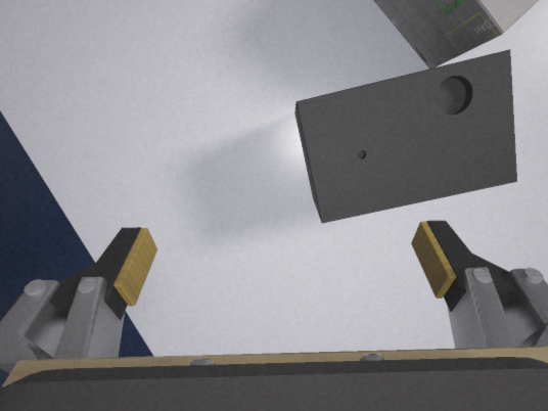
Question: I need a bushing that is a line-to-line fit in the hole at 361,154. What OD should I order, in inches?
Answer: 0.2

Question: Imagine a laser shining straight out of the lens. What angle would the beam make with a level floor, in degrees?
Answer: 76

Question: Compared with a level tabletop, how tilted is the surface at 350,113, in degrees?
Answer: 0

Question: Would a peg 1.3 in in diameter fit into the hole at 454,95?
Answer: no

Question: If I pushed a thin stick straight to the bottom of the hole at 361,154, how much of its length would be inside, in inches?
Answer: 0.2

